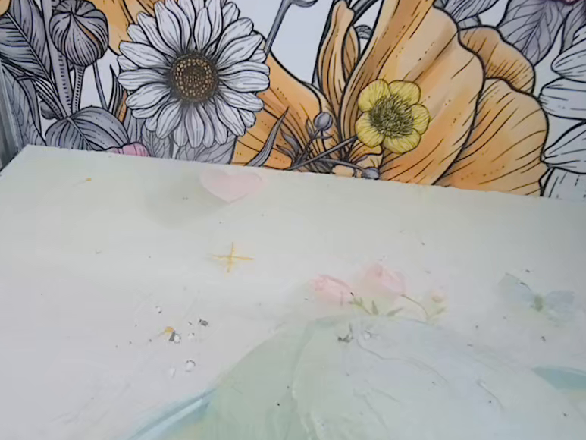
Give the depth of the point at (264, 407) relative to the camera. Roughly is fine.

245 mm

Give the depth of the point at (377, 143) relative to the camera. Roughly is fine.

462 mm

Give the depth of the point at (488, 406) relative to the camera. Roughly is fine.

266 mm

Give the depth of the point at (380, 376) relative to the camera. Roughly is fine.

272 mm

